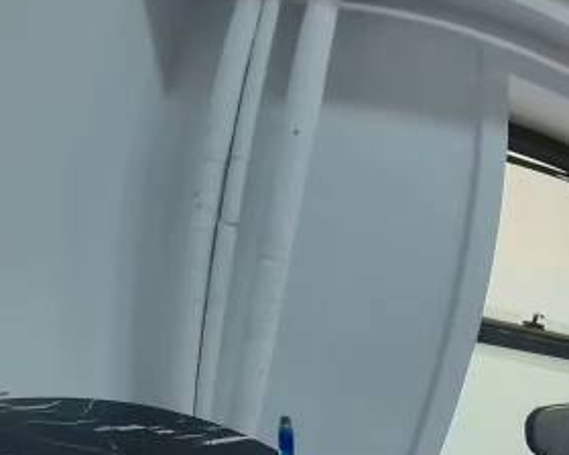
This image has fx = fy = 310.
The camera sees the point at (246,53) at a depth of 84.9 cm.
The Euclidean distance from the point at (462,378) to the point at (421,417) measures 19.7 cm.
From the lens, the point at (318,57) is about 84.3 cm away.
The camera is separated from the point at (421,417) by 86.6 cm.
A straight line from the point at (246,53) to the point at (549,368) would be 179.7 cm long.
